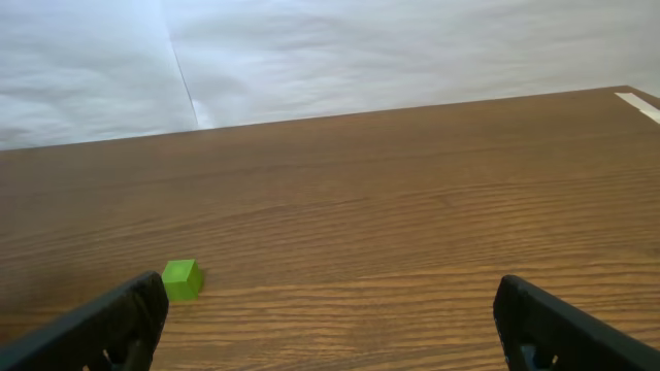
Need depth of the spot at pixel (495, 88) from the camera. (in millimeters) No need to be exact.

603

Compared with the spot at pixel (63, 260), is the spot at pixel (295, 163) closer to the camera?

No.

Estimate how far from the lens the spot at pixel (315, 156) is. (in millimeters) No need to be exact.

501

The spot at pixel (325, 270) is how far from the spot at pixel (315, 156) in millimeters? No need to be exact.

220

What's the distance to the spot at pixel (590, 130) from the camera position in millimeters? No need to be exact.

490

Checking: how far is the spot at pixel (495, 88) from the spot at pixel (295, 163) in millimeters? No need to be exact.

394

